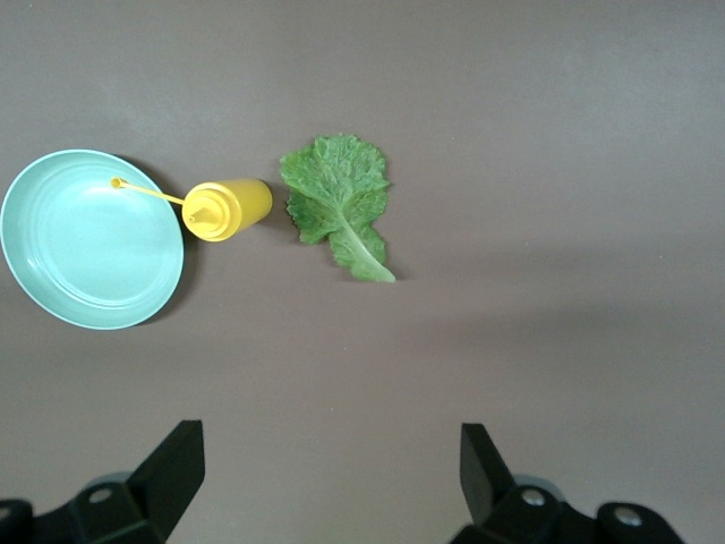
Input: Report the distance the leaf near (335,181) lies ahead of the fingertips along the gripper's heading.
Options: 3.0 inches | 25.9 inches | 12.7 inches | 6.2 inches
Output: 12.7 inches
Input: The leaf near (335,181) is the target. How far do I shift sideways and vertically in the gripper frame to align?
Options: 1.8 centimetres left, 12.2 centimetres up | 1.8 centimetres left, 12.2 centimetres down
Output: 1.8 centimetres left, 12.2 centimetres up
